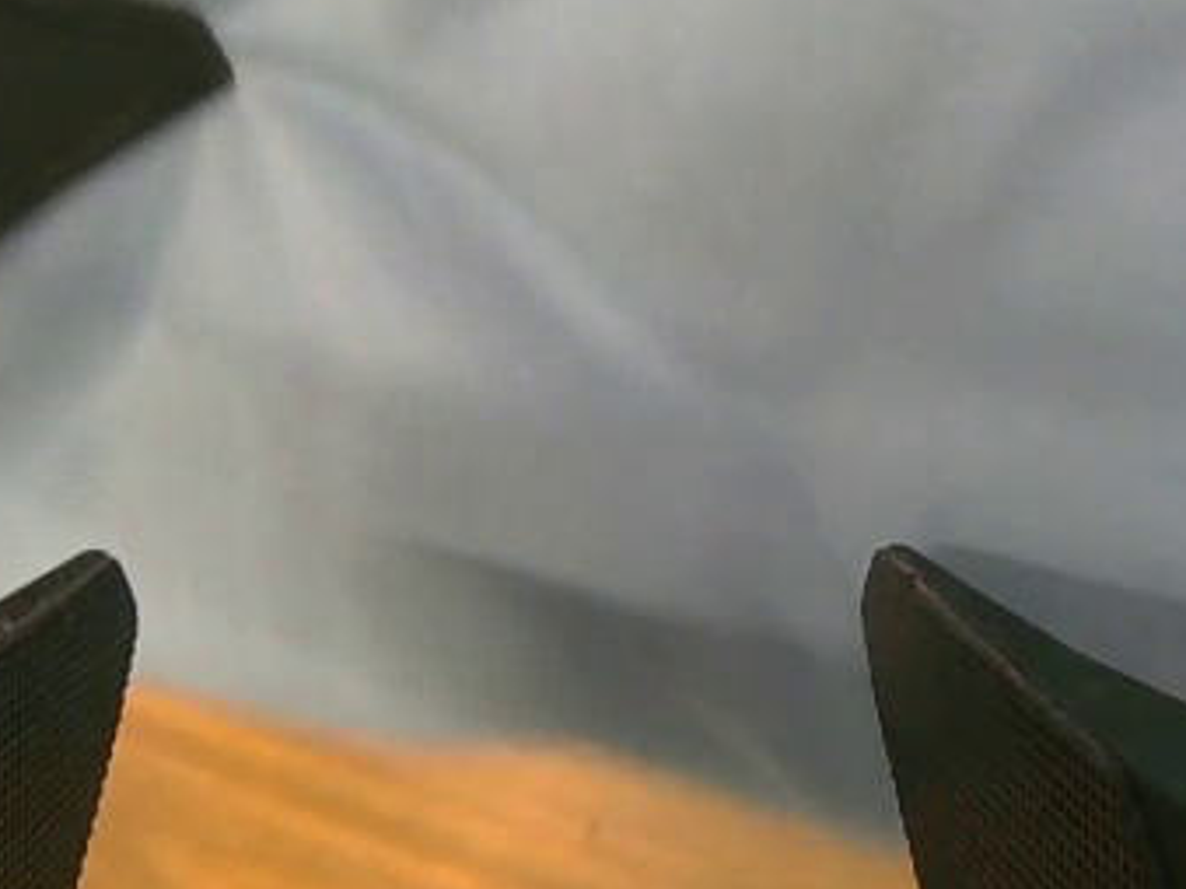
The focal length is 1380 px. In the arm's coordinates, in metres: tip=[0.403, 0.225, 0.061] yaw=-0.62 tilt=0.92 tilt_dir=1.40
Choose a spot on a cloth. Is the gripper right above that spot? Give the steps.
Cloth: at (974, 57)
Where the gripper would land: (573, 551)
Offset right in the image ≈ 0.047 m
Offset up in the image ≈ 0.055 m
Image right, in the arm's axes = (cos(yaw), sin(yaw)) = (cos(-0.62), sin(-0.62)) = (0.814, -0.581)
Image up, in the arm's axes = (-sin(yaw), cos(yaw)) = (0.581, 0.814)
Move = offset right × image right + offset up × image up = 0.047 × (0.814, -0.581) + 0.055 × (0.581, 0.814) = (0.070, 0.017) m
New position = tip + move = (0.403, 0.225) + (0.070, 0.017) = (0.473, 0.242) m
Length of the move = √(0.070² + 0.017²) = 0.072 m
Lined up (within 0.02 m)? 0.072 ≥ 0.02, so no
